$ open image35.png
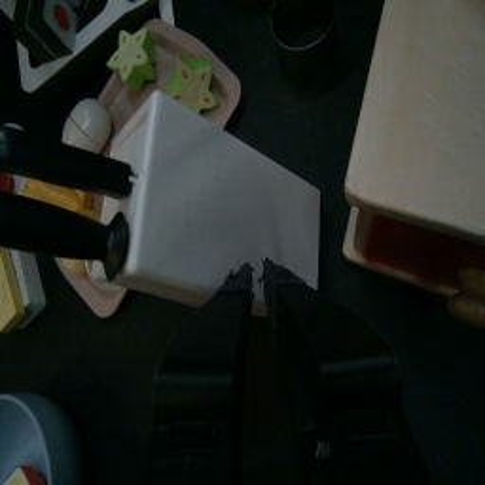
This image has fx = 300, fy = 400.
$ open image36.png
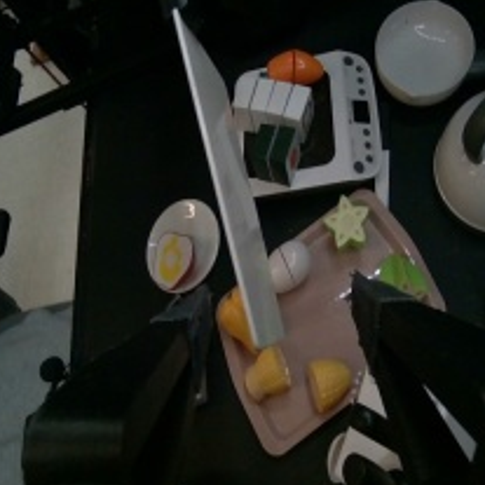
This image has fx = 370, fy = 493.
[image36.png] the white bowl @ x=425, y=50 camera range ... 45.6 centimeters
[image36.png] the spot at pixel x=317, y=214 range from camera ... 44.2 centimeters
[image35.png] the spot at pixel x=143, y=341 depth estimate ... 27.0 centimeters
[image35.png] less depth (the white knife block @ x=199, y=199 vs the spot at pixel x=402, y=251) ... the white knife block @ x=199, y=199
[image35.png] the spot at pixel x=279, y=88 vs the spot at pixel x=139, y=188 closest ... the spot at pixel x=139, y=188
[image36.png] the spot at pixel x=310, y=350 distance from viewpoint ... 38.8 centimeters
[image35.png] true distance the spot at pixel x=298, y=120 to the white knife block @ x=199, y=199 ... 14.6 centimeters
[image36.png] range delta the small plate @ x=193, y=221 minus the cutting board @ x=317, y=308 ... 8.4 centimeters
